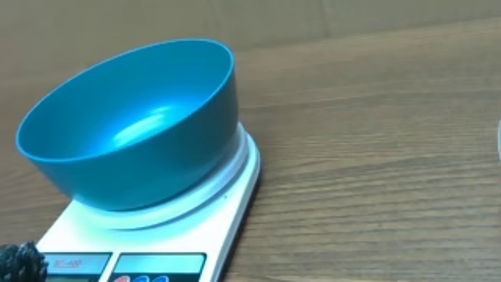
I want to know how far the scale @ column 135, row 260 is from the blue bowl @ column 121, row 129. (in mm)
The distance is about 147mm.

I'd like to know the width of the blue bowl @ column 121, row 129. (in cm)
Around 14.1cm across.

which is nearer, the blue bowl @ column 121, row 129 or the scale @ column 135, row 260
The nearer one is the scale.

